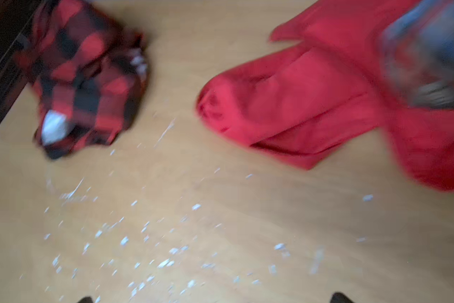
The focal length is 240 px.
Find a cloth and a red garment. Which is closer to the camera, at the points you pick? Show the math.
Cloth: pixel (83, 63), depth: about 38.6 cm
Red garment: pixel (298, 100), depth: about 26.9 cm
Compare the depths: 26.9 < 38.6
Closer: red garment
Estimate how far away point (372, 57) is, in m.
0.279
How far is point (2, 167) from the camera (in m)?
0.494
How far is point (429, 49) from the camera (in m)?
0.184
